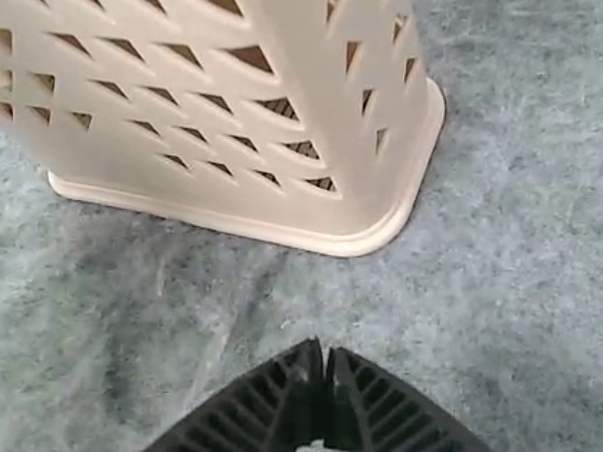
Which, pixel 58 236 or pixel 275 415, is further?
pixel 58 236

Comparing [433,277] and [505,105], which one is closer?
[433,277]

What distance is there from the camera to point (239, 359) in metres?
0.19

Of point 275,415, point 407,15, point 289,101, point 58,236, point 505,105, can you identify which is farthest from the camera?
point 58,236

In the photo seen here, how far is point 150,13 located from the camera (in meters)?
0.14

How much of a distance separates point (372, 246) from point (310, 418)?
0.268 ft

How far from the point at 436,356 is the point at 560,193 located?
61 millimetres

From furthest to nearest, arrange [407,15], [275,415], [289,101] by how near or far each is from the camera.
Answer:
[407,15], [289,101], [275,415]

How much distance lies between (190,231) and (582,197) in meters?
0.13

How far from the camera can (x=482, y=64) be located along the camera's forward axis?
220 millimetres

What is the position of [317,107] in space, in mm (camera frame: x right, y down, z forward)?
(4, -27, 149)

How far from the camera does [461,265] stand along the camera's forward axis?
0.608 ft

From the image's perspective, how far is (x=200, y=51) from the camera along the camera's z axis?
0.457 feet

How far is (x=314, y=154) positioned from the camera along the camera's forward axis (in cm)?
16.5

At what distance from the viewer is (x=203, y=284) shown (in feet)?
0.69

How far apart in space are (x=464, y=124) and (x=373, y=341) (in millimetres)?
79

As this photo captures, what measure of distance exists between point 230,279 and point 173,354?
0.03 meters

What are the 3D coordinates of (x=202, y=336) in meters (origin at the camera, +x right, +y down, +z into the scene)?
(-0.030, 0.034, 0.202)

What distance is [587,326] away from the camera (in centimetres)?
16.5

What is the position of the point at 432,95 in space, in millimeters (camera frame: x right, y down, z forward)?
(43, -43, 211)

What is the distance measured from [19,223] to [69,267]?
3.4cm

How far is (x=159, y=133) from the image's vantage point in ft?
0.60

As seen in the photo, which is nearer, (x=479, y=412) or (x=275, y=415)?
(x=275, y=415)
